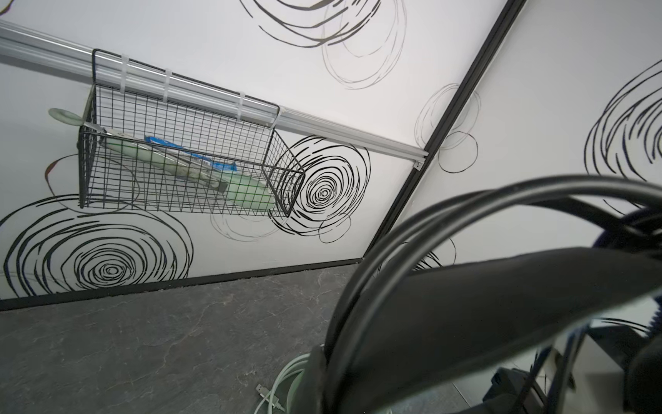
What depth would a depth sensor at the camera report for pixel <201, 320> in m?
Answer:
0.554
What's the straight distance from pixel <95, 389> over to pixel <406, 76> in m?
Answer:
0.825
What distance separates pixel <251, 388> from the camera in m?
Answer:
0.489
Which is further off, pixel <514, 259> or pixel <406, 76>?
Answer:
pixel <406, 76>
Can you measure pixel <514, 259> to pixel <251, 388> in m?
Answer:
0.555
